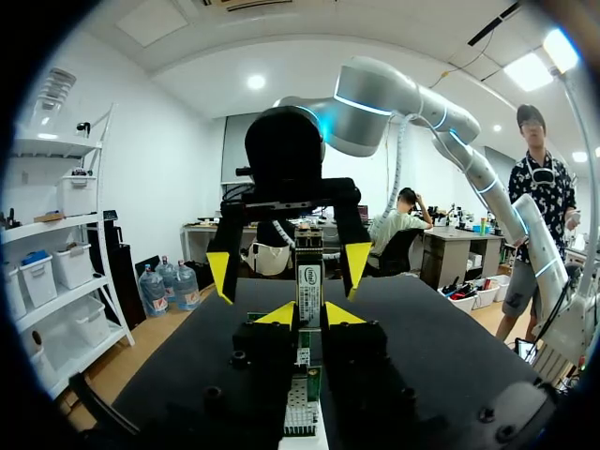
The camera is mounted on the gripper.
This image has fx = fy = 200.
Q1. Which of the spot at (188,171) and the spot at (213,196) is at the greater distance from the camera? Reply in plain English.
A1. The spot at (213,196) sits farther back.

Q2. Which one's nearer, the spot at (202,309) or the spot at (188,346)? Reply in plain English.
A2. The nearer one is the spot at (188,346).

Q3. What's the camera depth reading for the spot at (150,247)? Reply in plain English.
A3. About 1.75 meters.

Q4. Tell me how far into the scene the spot at (336,174) sits, measured from the camera. Reply in plain English.
A4. Around 2.96 meters.

Q5. At what distance from the camera does the spot at (317,322) appear? Reply in plain English.
A5. Estimated at 0.11 meters.

Q6. Judging from the image, how far is the spot at (188,171) from the spot at (336,174)? Reply in plain English.
A6. Best guess: 2.27 meters.

Q7. Not the pixel distance, the real one: how far is the spot at (202,309) from the spot at (150,247)? Reply in plain English.
A7. Straight line: 2.09 meters.

Q8. how far away is the spot at (188,346) from the spot at (213,196)
Reply in plain English.
A8. Looks like 3.23 meters.

